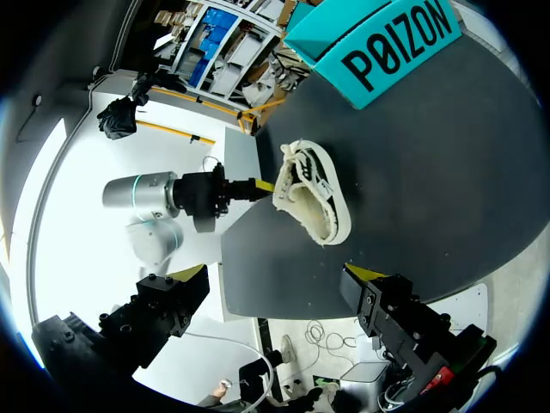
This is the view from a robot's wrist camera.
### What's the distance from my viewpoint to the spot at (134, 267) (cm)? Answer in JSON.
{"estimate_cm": 111.4}

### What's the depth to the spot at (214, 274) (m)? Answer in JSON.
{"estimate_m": 1.216}

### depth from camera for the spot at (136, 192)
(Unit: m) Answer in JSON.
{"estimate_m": 0.274}

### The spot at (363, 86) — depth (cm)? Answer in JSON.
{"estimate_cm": 27.3}

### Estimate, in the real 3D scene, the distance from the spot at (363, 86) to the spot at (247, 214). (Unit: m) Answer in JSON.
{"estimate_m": 0.538}

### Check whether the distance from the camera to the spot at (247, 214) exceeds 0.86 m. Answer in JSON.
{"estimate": false}

